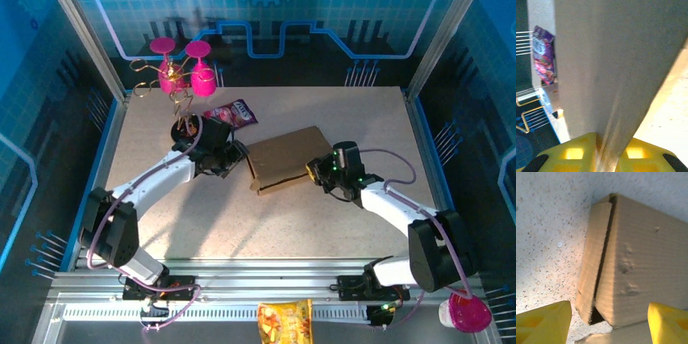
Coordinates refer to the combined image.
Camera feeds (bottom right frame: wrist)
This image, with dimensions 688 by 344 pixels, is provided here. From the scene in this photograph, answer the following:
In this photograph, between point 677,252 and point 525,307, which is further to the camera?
point 677,252

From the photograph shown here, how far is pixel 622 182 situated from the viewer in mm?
223

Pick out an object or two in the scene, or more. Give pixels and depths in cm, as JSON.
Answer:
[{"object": "lid panel", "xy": [657, 269], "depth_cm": 20.4}]

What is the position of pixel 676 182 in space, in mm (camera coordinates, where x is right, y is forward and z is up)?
(161, 291, 162)

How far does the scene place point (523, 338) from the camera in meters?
0.061

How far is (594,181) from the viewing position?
0.658 feet

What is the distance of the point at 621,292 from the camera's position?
165 mm

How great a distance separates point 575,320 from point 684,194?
1.165 feet

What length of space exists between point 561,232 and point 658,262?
14.6 cm

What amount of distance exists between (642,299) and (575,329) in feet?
0.437

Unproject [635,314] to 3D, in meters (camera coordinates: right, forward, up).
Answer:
(0.043, 0.178, -0.073)

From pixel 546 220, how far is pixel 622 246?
102mm

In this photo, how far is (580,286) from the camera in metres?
0.204

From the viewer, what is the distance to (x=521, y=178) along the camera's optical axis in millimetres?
157

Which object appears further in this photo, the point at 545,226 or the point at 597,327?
the point at 597,327

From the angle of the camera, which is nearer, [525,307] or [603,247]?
[603,247]

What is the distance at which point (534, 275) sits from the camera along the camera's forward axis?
0.188 metres

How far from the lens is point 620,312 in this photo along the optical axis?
0.536 ft
